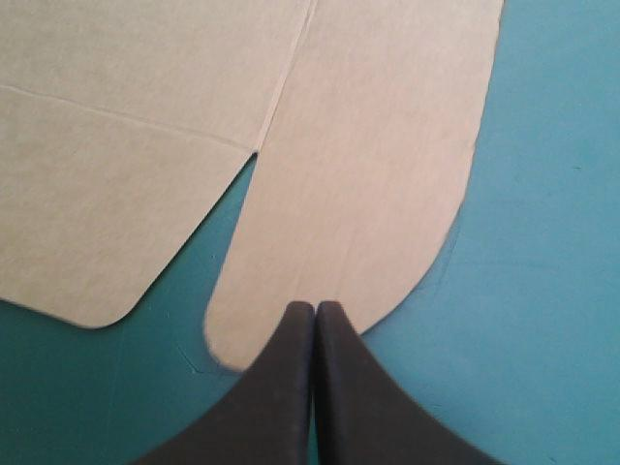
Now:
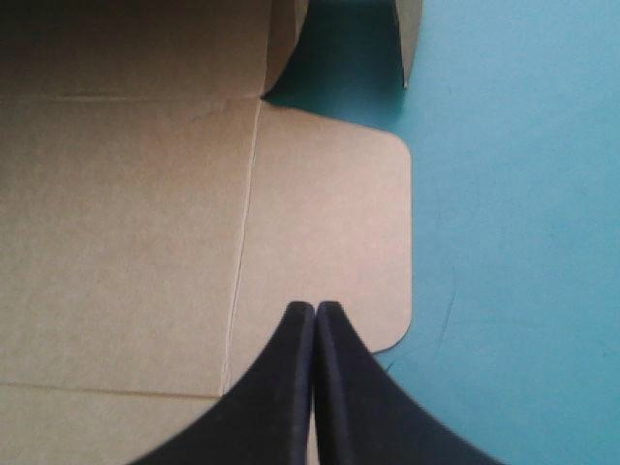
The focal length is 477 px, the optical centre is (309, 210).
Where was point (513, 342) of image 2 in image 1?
[526, 288]
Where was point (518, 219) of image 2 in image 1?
[540, 143]
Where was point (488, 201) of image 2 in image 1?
[505, 120]
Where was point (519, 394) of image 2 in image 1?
[530, 349]
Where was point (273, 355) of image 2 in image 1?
on the gripper
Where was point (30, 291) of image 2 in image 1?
out of view
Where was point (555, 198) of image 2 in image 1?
[585, 119]
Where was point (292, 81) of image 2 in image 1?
out of view
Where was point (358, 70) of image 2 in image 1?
out of view
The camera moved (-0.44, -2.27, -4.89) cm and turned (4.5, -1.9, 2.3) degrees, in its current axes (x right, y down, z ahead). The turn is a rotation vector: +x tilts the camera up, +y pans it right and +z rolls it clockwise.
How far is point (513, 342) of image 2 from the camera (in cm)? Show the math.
In image 1: (526, 288)
Lens distortion: small
Corrected for the turn = (526, 288) rotated by (-4.5, 1.9, -2.3) degrees = (553, 319)
Disparity in x = 553 - 513 = 40 px
Pixels from centre = 553 - 309 = 244 px
Depth = (focal length · move right - pixels from centre · move ahead) / disparity = (477 · (-0.44) - 244 · (-4.89)) / 40 = (-209.88 - (-1193.16)) / 40 = 983.28 / 40 = 24.6 cm
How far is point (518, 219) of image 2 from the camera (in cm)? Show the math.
In image 1: (540, 143)
Lens distortion: small
Corrected for the turn = (540, 143) rotated by (-4.5, 1.9, -2.3) degrees = (556, 170)
Disparity in y = 170 - 219 = -49 px
Pixels from centre = 170 - 210 = -40 px
Depth = (focal length · move down - pixels from centre · move ahead) / disparity = (477 · (-2.27) - (-40) · (-4.89)) / (-49) = (-1082.79 - 195.6) / (-49) = -1278.39 / (-49) = 26.1 cm
